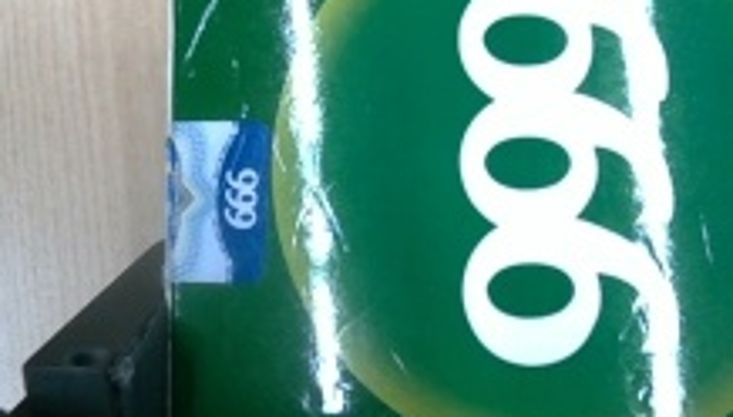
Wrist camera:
the glossy green box at (x=549, y=206) z-depth: 3 inches
Distance (the glossy green box at (x=549, y=206), the spot at (x=727, y=324)): 1 inch
the spot at (x=304, y=324) z-depth: 3 inches
Euclidean the spot at (x=216, y=55)–the spot at (x=304, y=324): 1 inch
